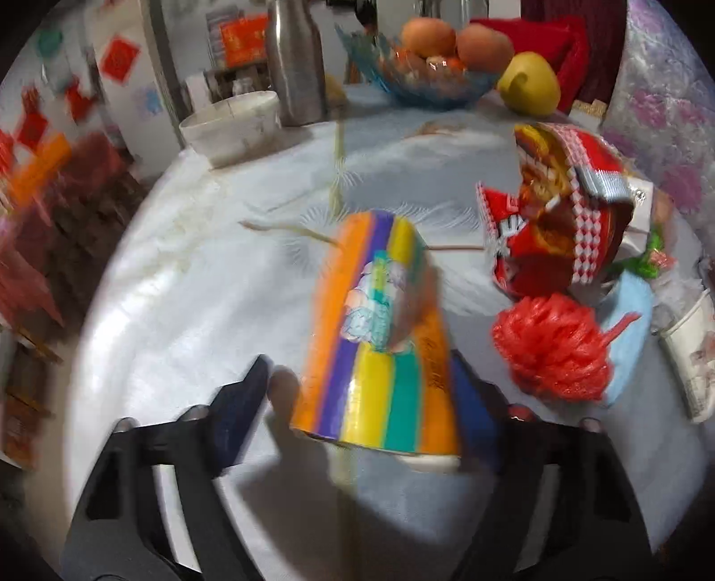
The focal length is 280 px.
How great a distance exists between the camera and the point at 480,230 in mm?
172

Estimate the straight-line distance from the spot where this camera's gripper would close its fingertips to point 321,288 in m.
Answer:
0.043

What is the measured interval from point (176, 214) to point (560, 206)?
0.899ft

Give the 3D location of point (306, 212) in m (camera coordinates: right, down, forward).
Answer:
(-0.037, -0.053, 0.189)

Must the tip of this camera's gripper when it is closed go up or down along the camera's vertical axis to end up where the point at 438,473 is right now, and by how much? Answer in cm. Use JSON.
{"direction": "down", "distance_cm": 4.2}

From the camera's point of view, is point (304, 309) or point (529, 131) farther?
point (304, 309)

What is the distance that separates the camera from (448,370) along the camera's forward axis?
0.099m

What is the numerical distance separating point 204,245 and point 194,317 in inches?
2.48

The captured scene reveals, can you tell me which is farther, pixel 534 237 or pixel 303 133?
pixel 303 133

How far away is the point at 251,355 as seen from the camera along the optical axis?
126 millimetres

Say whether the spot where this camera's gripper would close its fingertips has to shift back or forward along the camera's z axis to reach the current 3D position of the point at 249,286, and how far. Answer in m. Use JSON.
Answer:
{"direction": "forward", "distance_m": 0.021}

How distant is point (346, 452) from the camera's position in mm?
98

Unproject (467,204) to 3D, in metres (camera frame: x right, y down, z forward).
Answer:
(0.082, -0.062, 0.190)

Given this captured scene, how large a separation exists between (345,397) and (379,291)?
0.042 m

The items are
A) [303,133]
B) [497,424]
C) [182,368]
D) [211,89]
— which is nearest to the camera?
[497,424]

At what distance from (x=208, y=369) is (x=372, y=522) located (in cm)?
10.5

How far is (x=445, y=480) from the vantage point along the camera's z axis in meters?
0.088

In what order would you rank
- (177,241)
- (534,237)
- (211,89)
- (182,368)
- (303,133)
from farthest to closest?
(211,89) → (303,133) → (177,241) → (182,368) → (534,237)

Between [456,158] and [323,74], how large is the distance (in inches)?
8.38

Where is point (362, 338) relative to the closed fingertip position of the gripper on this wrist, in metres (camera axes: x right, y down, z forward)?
(0.002, -0.016, -0.035)

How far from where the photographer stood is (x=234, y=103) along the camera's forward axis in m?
0.268

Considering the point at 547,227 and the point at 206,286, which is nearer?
the point at 547,227

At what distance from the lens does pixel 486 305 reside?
0.137 m

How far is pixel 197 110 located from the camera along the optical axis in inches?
52.75

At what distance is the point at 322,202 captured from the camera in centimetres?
19.4

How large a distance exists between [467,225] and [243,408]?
0.554 feet

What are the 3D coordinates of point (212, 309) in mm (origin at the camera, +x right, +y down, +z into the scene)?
(-84, 13, 143)
